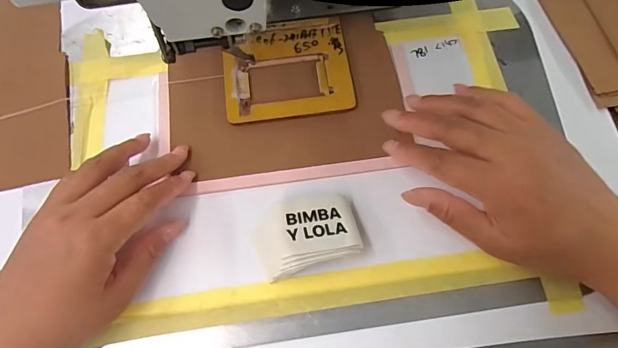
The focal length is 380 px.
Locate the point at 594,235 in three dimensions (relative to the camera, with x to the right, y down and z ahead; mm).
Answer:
(165, 36, 221)

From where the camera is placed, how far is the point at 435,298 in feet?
0.850

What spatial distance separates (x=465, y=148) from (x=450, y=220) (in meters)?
0.046

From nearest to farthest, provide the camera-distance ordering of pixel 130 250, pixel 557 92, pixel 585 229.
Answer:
pixel 585 229, pixel 130 250, pixel 557 92

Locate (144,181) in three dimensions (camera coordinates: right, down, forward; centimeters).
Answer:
(-11.4, 0.6, 26.5)

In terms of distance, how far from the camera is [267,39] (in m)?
0.338

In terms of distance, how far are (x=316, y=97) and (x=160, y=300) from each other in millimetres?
196

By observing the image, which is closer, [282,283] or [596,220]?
[596,220]

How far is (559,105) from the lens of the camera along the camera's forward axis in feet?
1.036

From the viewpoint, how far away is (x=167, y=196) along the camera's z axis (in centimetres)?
26.7

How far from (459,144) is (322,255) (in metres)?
0.113

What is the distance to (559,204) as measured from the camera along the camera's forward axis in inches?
8.70

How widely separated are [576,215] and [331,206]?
14.7cm

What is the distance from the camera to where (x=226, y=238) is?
0.920ft

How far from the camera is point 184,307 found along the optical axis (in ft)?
0.866

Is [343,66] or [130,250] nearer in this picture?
[130,250]

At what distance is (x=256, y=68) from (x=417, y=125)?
0.491 feet

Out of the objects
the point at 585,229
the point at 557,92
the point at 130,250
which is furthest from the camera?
the point at 557,92

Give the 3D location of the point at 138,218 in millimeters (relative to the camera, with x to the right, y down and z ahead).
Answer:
(-110, 29, 248)

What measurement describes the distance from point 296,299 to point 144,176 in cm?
13.5

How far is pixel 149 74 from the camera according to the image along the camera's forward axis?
0.350 m

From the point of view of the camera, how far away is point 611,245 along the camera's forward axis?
0.220 meters

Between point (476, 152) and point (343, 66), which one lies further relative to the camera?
point (343, 66)
